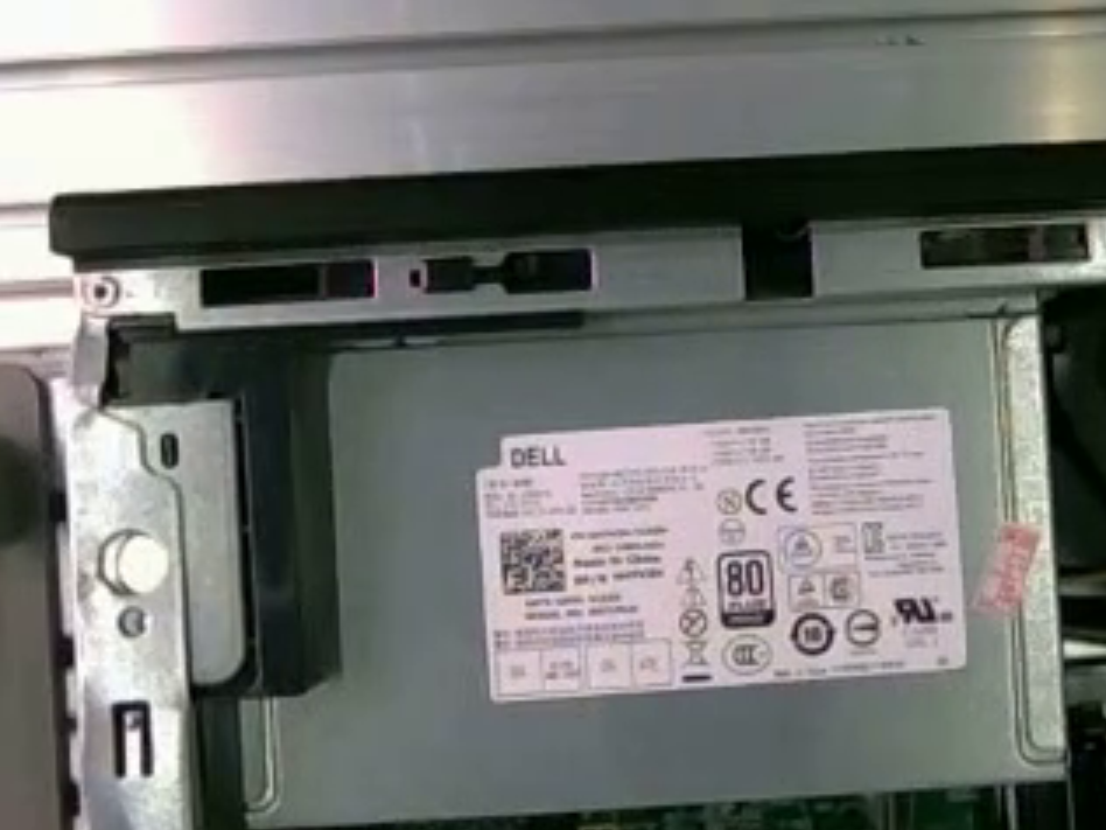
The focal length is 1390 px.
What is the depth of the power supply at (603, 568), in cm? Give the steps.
Actual span ≈ 11.2 cm
Edge pixels: (339, 585), (1031, 543)
Span in pixels = √((1031 - 339)² + (585 - 543)²) = 693 px
Depth = focal length × actual span / span in pixels = 1390 × 11.2 / 693 = 22.5 cm
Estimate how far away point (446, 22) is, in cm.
38.6
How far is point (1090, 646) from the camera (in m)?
0.369
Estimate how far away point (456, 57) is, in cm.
38.6
